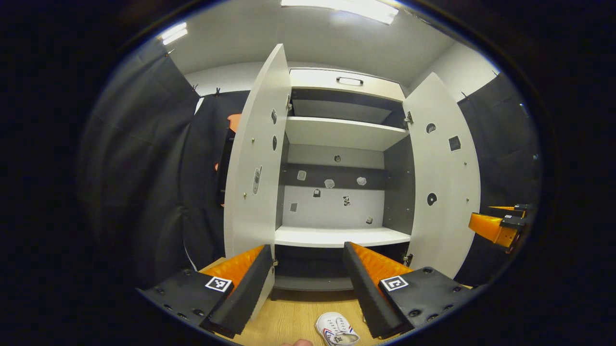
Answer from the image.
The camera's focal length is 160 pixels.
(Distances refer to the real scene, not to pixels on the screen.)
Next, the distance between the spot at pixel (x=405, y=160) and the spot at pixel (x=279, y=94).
Just about 53.2 cm.
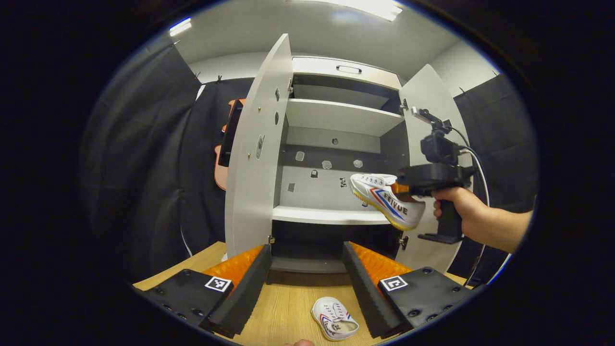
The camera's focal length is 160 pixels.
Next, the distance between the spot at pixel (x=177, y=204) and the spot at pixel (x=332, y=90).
Just about 116.9 cm.
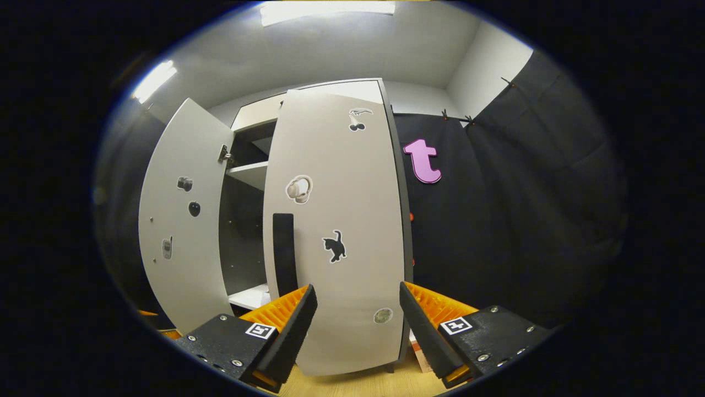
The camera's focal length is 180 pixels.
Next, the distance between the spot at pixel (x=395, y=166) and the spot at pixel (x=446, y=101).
Just about 194.4 cm.
